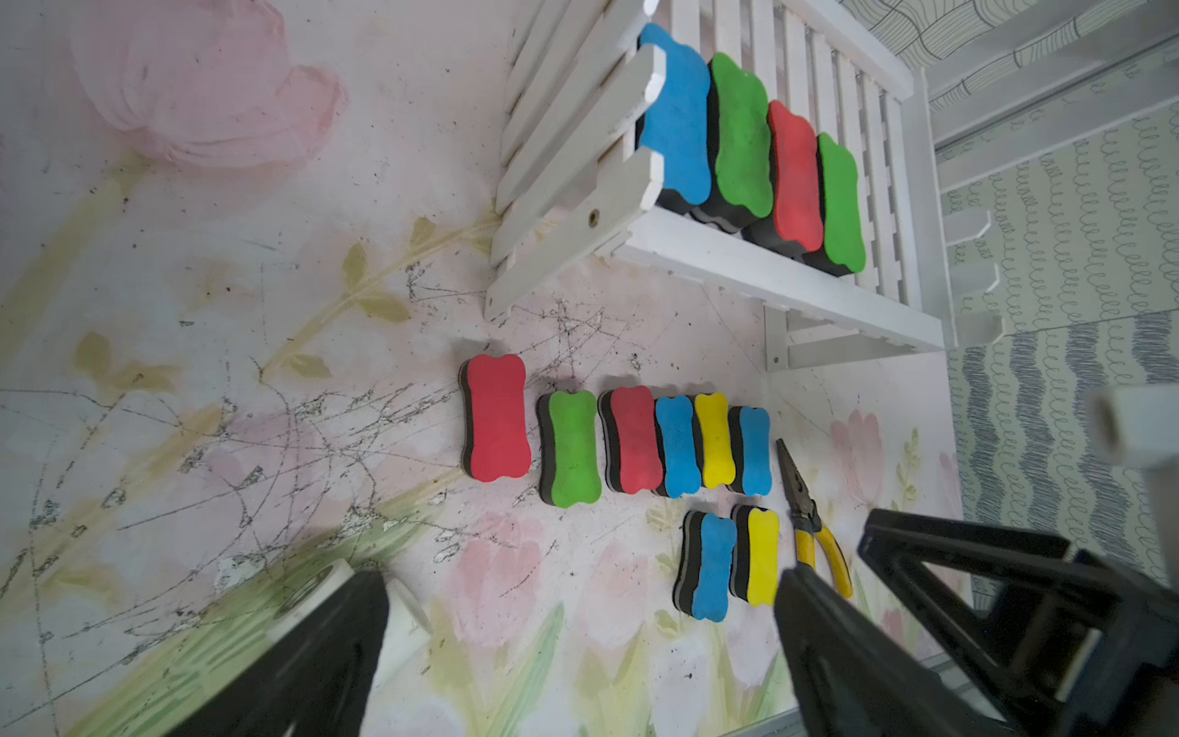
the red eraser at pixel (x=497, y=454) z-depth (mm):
248
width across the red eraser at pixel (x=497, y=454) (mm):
35
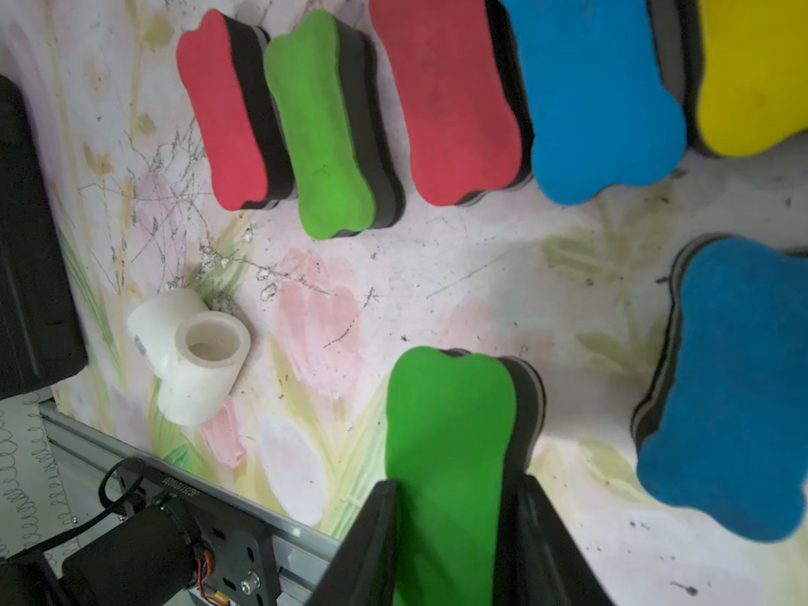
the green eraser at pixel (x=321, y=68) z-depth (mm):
125
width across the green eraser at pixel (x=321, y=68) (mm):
36
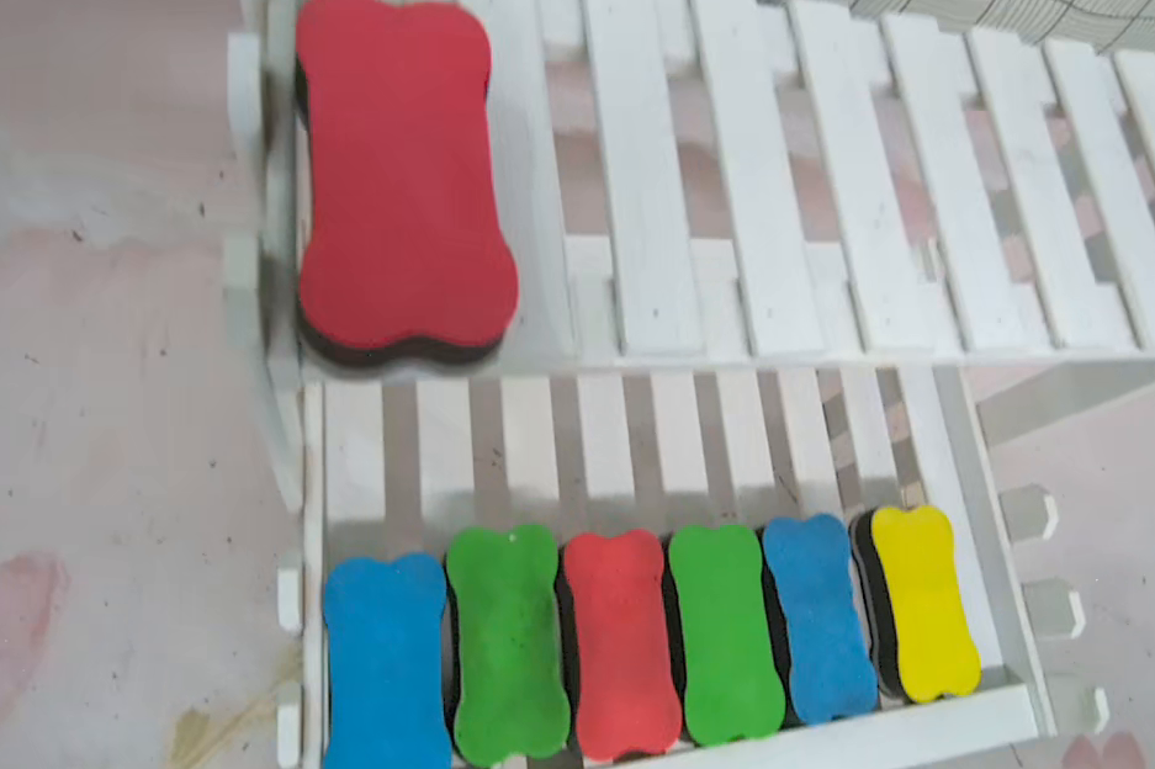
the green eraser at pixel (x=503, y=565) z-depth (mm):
284
